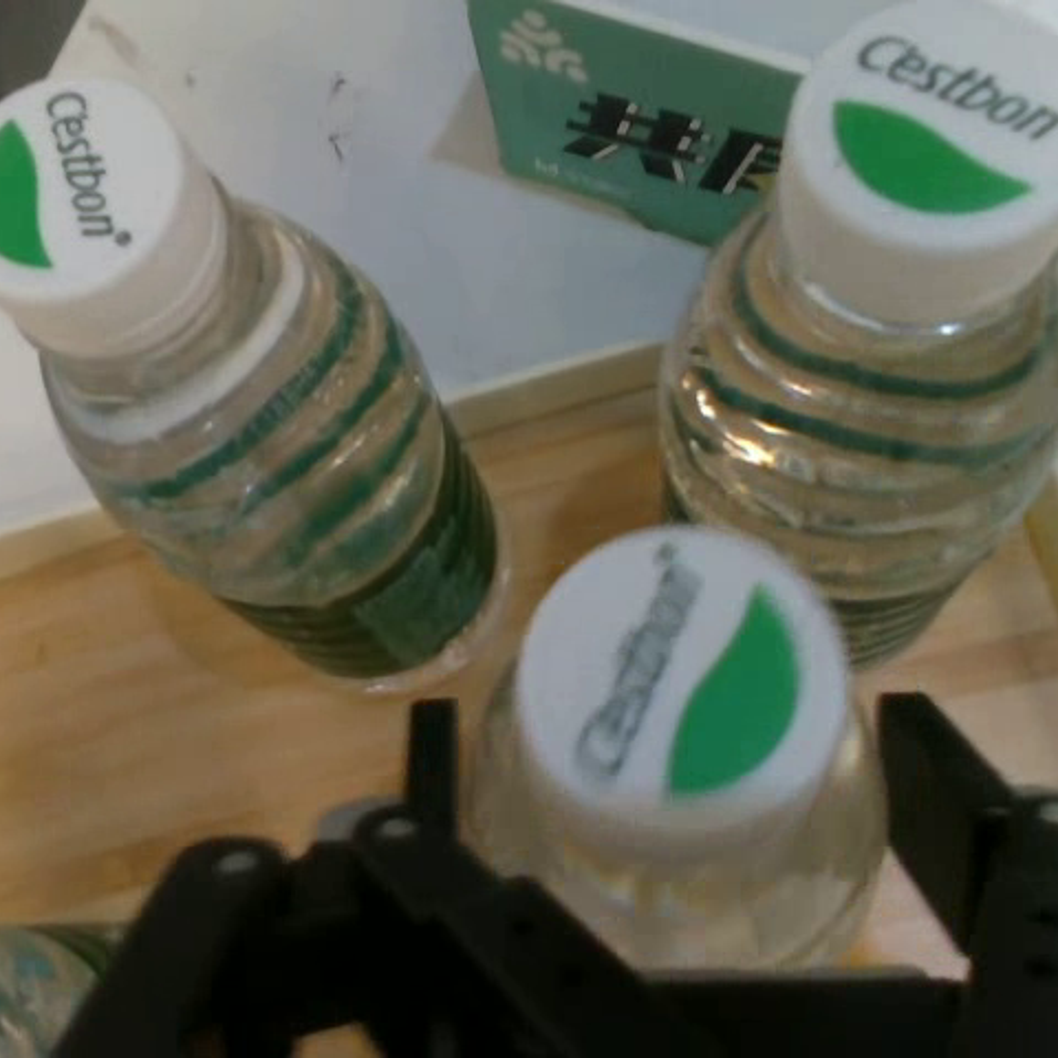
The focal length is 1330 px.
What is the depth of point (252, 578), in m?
0.23
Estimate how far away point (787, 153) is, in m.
0.15
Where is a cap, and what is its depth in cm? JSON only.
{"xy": [944, 126], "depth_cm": 14.2}
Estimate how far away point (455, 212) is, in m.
0.37
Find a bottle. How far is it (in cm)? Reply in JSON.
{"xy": [867, 375], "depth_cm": 16.6}
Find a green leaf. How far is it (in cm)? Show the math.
Location: (904, 164)
Edges: (837, 127), (995, 206)
Size in the image = sqrt((995 - 837)**2 + (206 - 127)**2) = 177 px
Actual size ~ 1.8 cm
Distance from the camera = focal length * actual size / size in the image = 1330 * 1.8 / 177 = 13.5 cm
